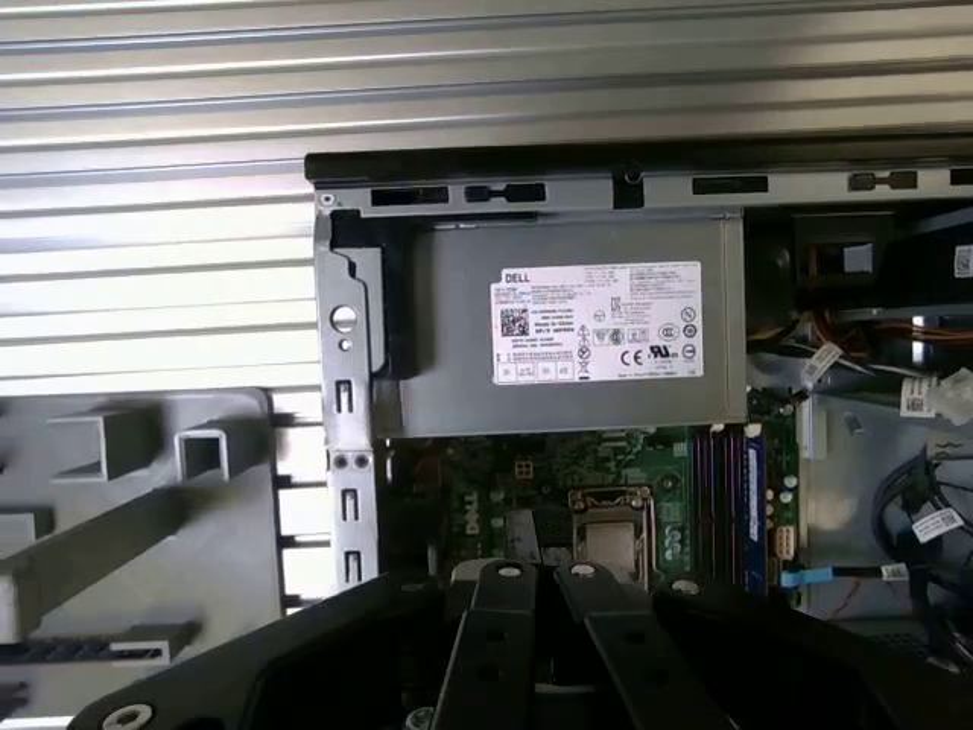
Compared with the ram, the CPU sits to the left in the photo.
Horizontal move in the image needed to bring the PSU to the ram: right.
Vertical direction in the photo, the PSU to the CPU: down.
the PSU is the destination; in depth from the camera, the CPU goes closer
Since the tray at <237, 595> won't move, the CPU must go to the left in the image to meet it.
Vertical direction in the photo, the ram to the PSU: up.
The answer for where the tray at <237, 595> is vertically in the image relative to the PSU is down.
